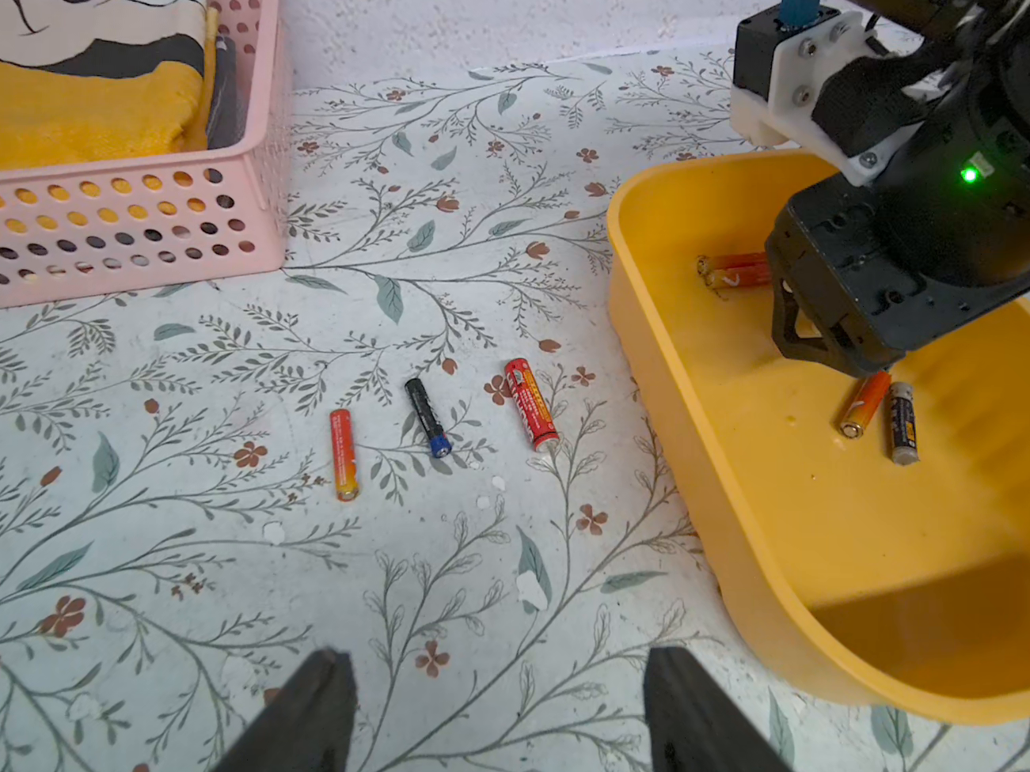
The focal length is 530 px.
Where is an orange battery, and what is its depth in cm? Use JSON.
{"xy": [345, 463], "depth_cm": 24.7}
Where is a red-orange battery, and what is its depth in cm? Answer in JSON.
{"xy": [519, 374], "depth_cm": 27.4}
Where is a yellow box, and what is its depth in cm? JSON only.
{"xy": [1026, 575], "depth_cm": 22.6}
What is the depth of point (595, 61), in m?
0.469
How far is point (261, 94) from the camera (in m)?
0.288
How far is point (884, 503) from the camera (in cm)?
24.3
